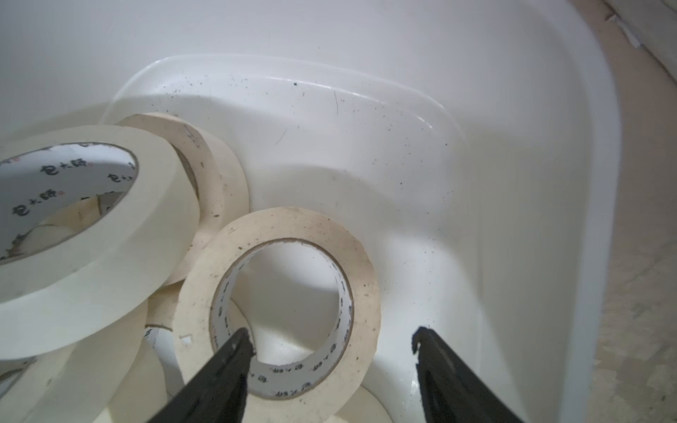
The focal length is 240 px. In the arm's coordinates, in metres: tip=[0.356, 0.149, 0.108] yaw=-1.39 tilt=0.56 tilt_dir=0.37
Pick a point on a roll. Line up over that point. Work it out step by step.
Roll: at (302, 391)
Going straight down, the gripper lands at: (345, 304)
Offset right in the picture ≈ -0.024 m
Offset up in the picture ≈ -0.042 m
Picture right, in the arm's axes = (cos(yaw), sin(yaw)) = (cos(-1.39), sin(-1.39)) = (0.180, -0.984)
Picture up, in the arm's axes = (-sin(yaw), cos(yaw)) = (0.984, 0.180)
Move = offset right · picture right + offset up · picture up = -0.024 · (0.180, -0.984) + (-0.042) · (0.984, 0.180) = (-0.046, 0.016) m
Target = tip + move = (0.356, 0.149) + (-0.046, 0.016) = (0.310, 0.165) m
Distance to move = √((-0.046)² + 0.016²) = 0.049 m
Already lined up (within 0.02 m)? 0.049 ≥ 0.02, so no
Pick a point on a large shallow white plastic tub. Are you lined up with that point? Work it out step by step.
Large shallow white plastic tub: at (426, 121)
Going straight down, the gripper lands at: (345, 304)
Offset right in the picture ≈ 0.058 m
Offset up in the picture ≈ 0.119 m
Picture right, in the arm's axes = (cos(yaw), sin(yaw)) = (cos(-1.39), sin(-1.39)) = (0.180, -0.984)
Picture up, in the arm's axes = (-sin(yaw), cos(yaw)) = (0.984, 0.180)
Move = offset right · picture right + offset up · picture up = 0.058 · (0.180, -0.984) + 0.119 · (0.984, 0.180) = (0.128, -0.036) m
Target = tip + move = (0.356, 0.149) + (0.128, -0.036) = (0.484, 0.113) m
Distance to move = √(0.128² + (-0.036)²) = 0.133 m
Lined up (within 0.02 m)? 0.133 ≥ 0.02, so no
